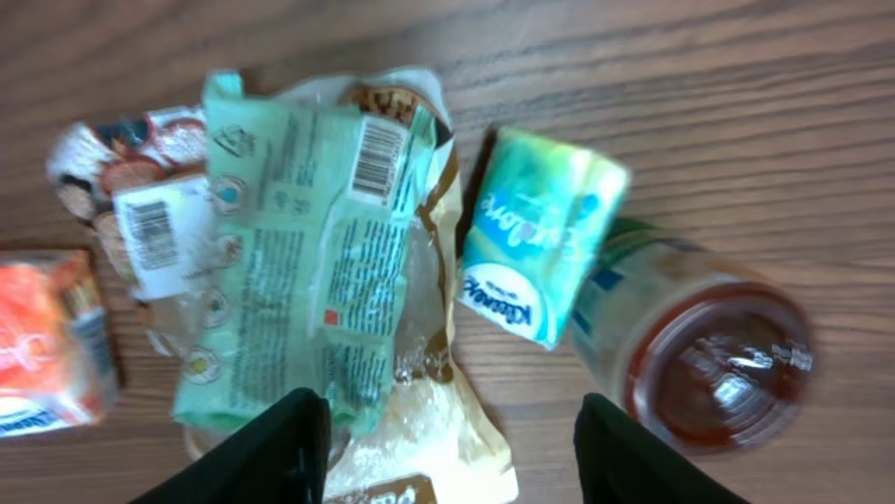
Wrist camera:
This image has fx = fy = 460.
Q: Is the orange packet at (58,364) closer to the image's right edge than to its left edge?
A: no
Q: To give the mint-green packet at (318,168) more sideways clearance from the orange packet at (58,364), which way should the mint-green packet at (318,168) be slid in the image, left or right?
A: right
